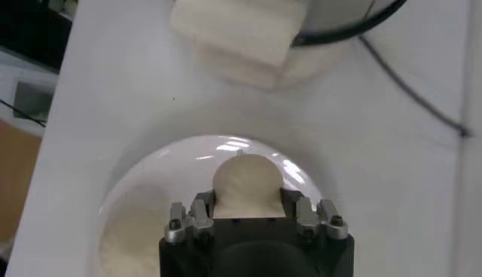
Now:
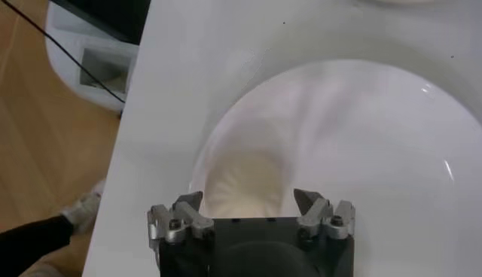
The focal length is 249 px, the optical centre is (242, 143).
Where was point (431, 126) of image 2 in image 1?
[284, 183]
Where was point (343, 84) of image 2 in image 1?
[215, 153]
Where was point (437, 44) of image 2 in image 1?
[293, 115]
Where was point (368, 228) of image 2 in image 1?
hidden
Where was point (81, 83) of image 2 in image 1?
[15, 117]
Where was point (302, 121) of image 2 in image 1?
[185, 183]
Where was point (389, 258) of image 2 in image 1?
out of view
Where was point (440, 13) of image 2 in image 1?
[294, 92]
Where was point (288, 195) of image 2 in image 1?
hidden
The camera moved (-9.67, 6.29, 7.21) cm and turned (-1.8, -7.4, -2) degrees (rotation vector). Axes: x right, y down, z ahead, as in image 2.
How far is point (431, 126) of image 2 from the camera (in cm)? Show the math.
Match in image 1: (284, 183)
Lens distortion: small
With the camera's turn undone = (284, 183) rotated by (1.8, 7.4, 2) degrees = (316, 178)
Disparity in x = 316 - 431 = -115 px
Pixels from centre = 316 - 242 = 74 px
Depth = (focal length * move right - pixels from centre * move ahead) / disparity = (249 * (-9.67) - 74 * 7.21) / (-115) = (-2407.83 - 533.54) / (-115) = -2941.37 / (-115) = 25.6 cm
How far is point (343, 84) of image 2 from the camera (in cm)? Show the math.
Match in image 1: (215, 153)
Lens distortion: small
With the camera's turn undone = (215, 153) rotated by (1.8, 7.4, 2) degrees = (247, 145)
Disparity in x = 247 - 343 = -96 px
Pixels from centre = 247 - 242 = 5 px
Depth = (focal length * move right - pixels from centre * move ahead) / disparity = (249 * (-9.67) - 5 * 7.21) / (-96) = (-2407.83 - 36.05) / (-96) = -2443.88 / (-96) = 25.5 cm
